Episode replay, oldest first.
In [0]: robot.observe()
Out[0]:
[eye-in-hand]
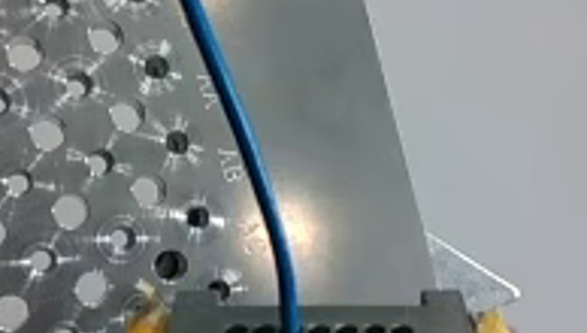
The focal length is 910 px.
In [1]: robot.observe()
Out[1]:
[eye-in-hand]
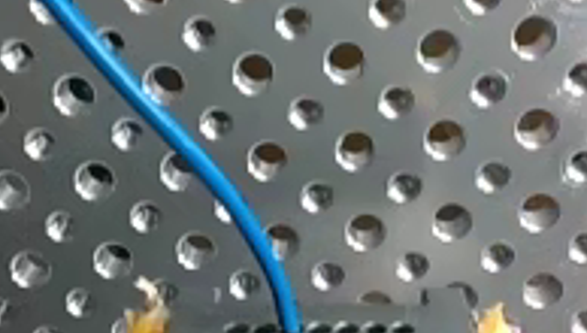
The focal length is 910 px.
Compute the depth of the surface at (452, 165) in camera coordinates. It's roughly 8 inches from the lens.
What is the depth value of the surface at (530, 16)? The camera is 8 inches from the surface at (530, 16).
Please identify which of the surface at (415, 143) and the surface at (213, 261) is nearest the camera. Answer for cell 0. That's the surface at (213, 261).
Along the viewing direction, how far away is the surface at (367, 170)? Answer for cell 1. About 8 inches.
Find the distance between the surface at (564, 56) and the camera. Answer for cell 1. Approximately 8 inches.
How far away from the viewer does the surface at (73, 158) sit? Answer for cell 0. It's about 9 inches away.
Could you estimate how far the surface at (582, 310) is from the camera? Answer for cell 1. Somewhere near 9 inches.
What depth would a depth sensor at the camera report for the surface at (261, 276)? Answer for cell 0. I'd say 9 inches.
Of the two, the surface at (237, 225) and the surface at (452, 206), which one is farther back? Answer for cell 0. The surface at (452, 206) is more distant.
